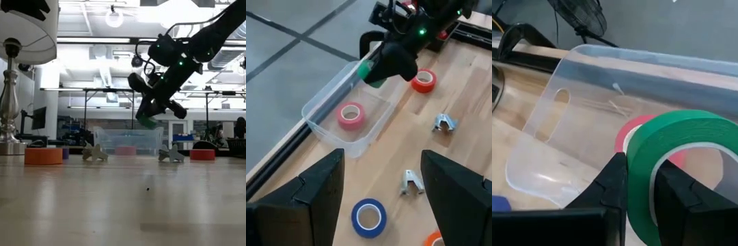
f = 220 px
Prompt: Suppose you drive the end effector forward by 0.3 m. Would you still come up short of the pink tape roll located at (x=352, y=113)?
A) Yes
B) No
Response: A

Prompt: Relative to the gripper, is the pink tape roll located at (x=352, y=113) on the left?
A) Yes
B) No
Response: A

